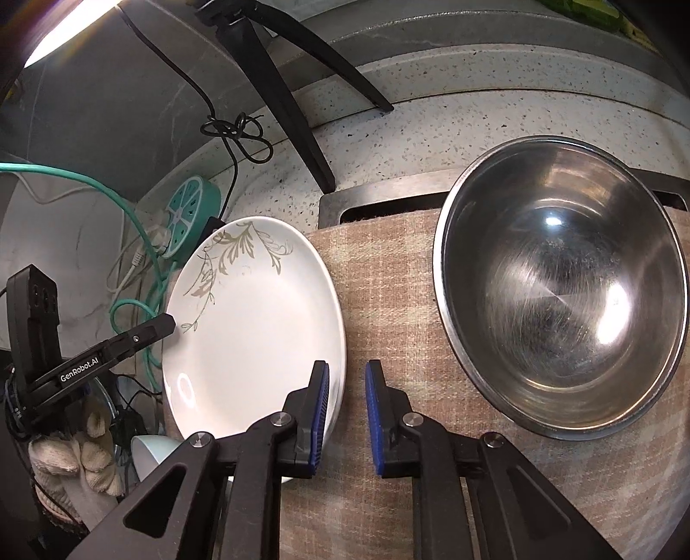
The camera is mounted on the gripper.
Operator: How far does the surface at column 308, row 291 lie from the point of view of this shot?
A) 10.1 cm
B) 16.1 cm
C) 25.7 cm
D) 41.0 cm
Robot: B
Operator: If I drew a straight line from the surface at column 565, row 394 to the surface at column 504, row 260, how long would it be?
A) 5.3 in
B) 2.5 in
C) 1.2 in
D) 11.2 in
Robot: B
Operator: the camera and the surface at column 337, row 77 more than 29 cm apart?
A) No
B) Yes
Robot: A
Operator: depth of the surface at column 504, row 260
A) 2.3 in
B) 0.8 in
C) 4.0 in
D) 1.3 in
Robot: C
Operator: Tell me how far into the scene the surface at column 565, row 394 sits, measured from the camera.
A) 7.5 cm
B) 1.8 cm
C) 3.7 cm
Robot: A
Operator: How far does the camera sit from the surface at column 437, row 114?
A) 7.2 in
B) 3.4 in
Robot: A
